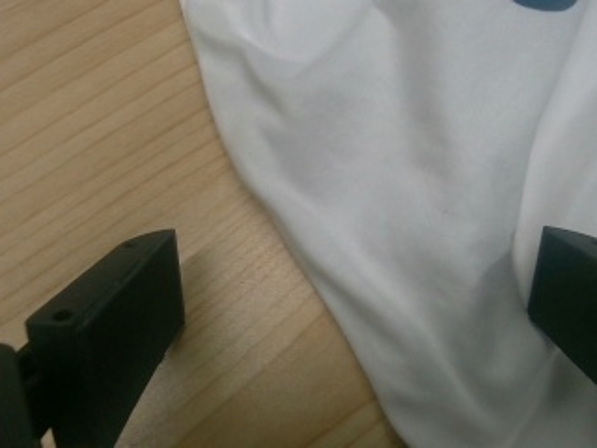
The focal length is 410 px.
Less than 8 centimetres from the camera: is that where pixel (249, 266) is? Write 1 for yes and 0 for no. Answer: 0
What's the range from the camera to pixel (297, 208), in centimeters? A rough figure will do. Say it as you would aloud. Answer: eleven centimetres
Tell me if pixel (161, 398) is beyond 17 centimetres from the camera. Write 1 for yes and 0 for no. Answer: 0
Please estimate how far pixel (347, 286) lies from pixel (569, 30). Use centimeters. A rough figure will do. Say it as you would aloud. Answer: eleven centimetres
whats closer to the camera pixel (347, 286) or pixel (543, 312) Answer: pixel (543, 312)
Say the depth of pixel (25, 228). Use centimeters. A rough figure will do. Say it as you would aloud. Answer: eleven centimetres
